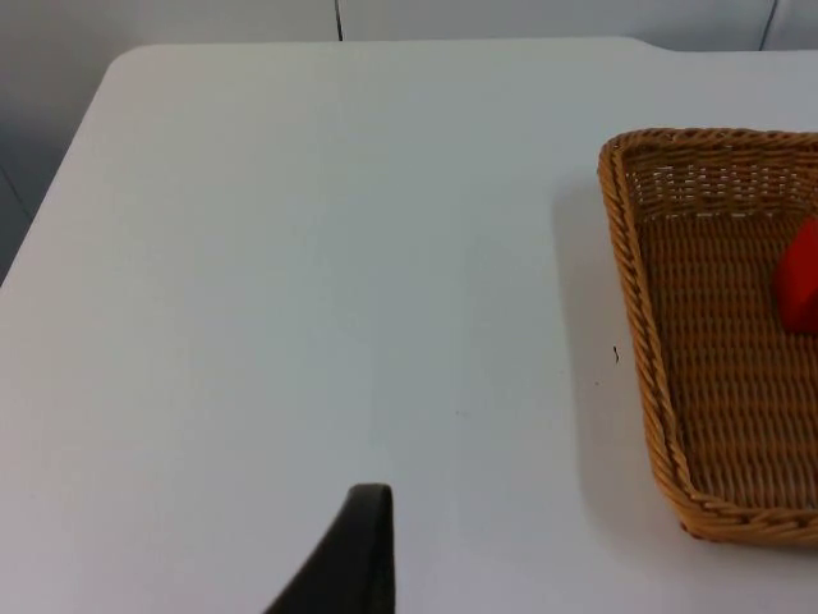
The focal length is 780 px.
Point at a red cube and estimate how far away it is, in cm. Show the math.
Location: (796, 274)
Edge pixels: (795, 237), (795, 331)
Size in pixels = 331 − 237 = 94 px
Physical size ≈ 5.8 cm
Depth = focal length × physical size ÷ size in pixels = 780 × 5.8 ÷ 94 = 48.1 cm
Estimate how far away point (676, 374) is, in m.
0.47
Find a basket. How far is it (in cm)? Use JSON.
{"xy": [708, 205], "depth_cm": 55.2}
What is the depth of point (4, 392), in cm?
48.7
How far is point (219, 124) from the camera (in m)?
0.67
